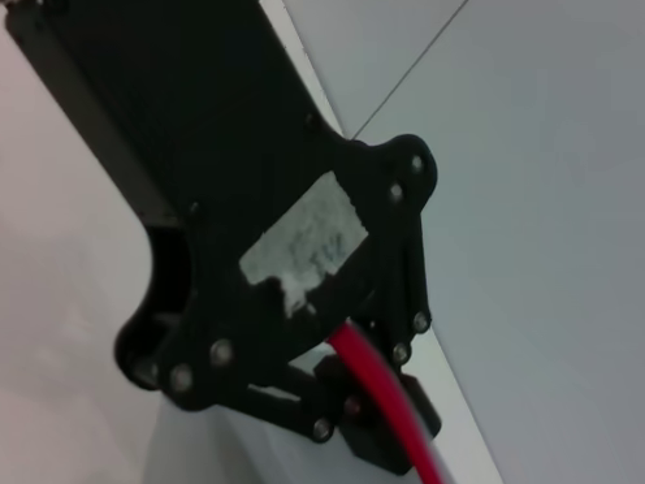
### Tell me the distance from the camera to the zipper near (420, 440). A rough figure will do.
approx. 0.18 metres

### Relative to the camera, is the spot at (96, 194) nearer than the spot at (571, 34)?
yes

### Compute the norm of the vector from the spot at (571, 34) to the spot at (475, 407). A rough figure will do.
approx. 0.24 metres

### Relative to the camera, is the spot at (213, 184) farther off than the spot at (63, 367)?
no

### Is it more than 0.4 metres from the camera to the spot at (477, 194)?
yes

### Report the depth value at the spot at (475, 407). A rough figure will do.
approx. 0.51 metres

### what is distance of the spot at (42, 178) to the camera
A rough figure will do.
approx. 0.40 metres

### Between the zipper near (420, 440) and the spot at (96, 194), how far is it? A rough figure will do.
approx. 0.28 metres

